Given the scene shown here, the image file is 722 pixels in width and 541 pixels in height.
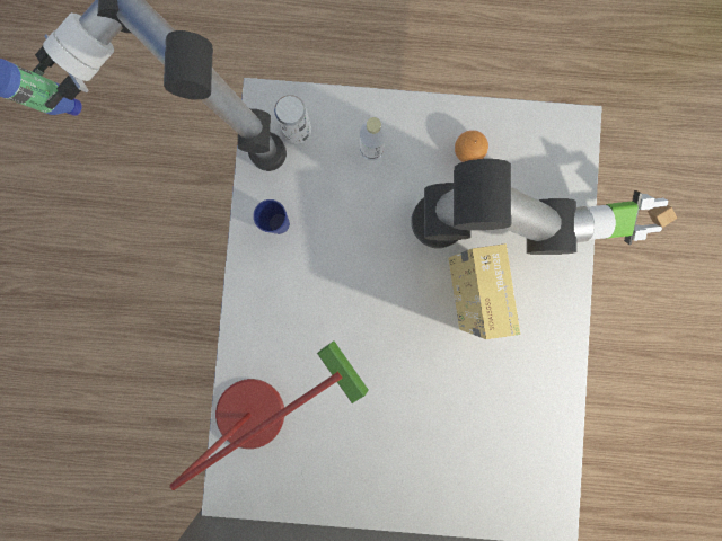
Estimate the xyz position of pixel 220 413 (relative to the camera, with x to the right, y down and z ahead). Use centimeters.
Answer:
(-31.7, 32.2, 100.1)

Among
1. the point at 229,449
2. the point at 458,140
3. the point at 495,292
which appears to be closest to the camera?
the point at 229,449

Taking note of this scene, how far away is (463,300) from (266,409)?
0.501 m

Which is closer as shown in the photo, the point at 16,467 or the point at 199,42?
the point at 199,42

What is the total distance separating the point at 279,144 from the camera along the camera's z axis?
101.4cm

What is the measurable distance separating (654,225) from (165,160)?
1656 millimetres

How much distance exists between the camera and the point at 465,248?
1.038 metres

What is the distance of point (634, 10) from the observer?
1791 millimetres

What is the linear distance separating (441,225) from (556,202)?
0.755 ft

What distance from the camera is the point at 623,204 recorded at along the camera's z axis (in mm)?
897

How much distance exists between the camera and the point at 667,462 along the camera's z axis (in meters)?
1.702

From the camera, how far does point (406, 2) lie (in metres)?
1.792

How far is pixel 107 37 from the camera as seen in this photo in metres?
0.712

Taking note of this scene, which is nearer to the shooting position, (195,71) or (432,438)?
(195,71)

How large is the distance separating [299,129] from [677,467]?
6.129 ft

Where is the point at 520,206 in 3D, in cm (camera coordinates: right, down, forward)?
(28.0, -11.2, 77.7)

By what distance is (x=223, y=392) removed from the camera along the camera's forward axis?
3.302 feet
